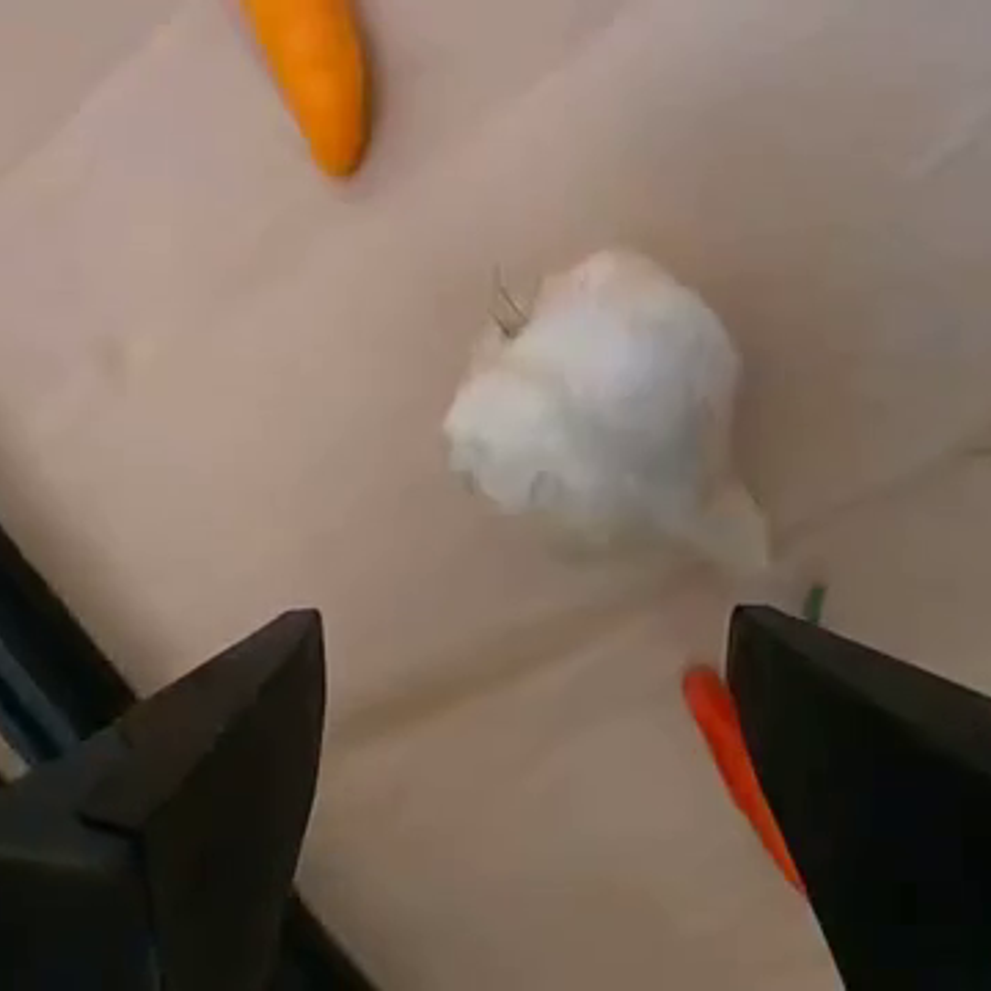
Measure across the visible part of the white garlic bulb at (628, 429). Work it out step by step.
Real size ≈ 4.1 cm
Edges: (586, 541), (683, 286)
Size in pixels = √((683 - 586)² + (541 - 286)²) = 273 px
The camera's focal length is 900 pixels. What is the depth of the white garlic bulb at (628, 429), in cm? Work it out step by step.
Depth = focal length · real size / size in pixels = 900 · 4.1 / 273 = 13.5 cm
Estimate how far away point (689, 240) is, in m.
0.15
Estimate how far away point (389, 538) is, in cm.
18.3
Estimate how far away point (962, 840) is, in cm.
6.6
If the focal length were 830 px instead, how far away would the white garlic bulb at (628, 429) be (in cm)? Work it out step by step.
Depth = focal length · real size / size in pixels = 830 · 4.1 / 273 = 12.5 cm
